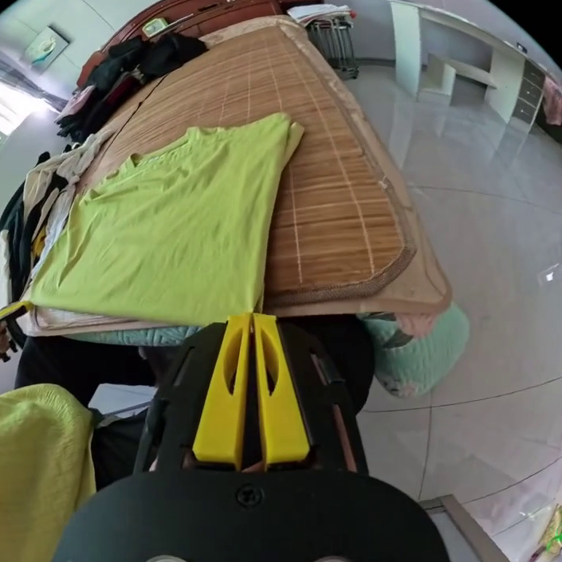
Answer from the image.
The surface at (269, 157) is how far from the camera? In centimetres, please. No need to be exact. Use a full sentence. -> From the lens, the surface at (269, 157) is about 29 centimeters away.
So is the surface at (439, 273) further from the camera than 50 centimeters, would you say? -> No
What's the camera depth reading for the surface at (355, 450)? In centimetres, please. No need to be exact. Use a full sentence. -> The surface at (355, 450) is at a depth of 5 centimeters.
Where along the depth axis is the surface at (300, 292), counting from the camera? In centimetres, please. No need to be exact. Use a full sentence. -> The camera is separated from the surface at (300, 292) by 21 centimeters.
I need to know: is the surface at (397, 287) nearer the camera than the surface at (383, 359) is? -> Yes
